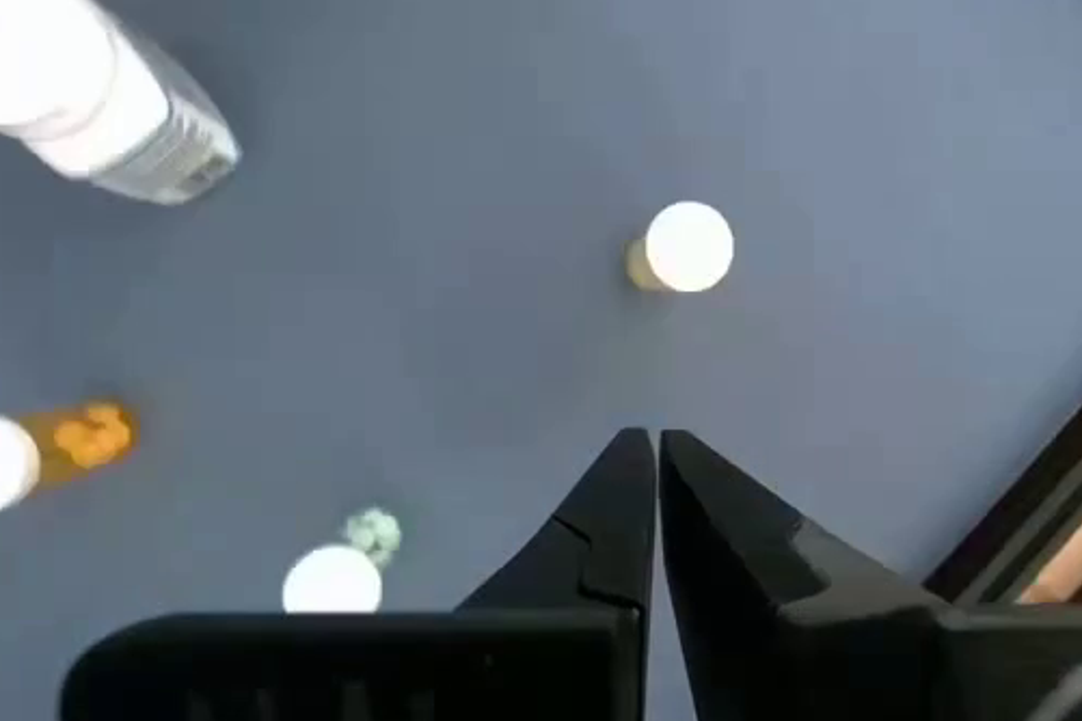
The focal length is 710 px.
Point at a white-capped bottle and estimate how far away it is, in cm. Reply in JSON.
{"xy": [33, 63], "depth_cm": 17.0}
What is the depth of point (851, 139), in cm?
27.7
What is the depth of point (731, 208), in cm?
27.3
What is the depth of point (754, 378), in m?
0.276
